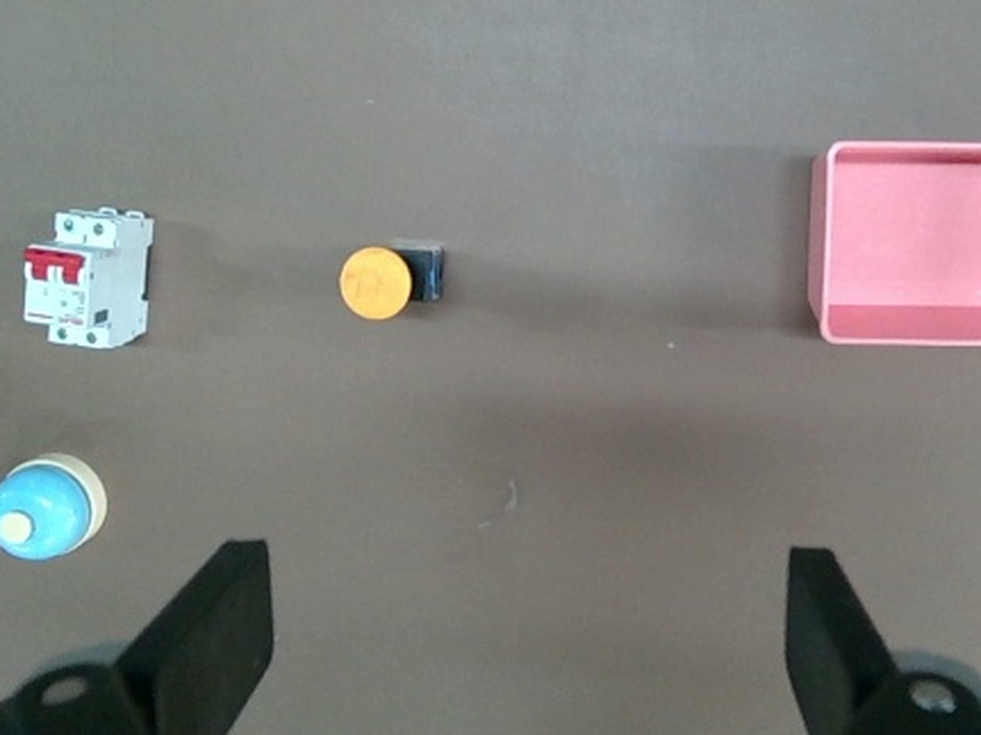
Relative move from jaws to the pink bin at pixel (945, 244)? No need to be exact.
Right: 228 mm, up: 19 mm and forward: 375 mm
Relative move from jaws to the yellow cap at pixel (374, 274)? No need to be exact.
Left: 104 mm, up: 11 mm and forward: 309 mm
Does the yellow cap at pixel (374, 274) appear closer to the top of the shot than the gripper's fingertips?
Yes
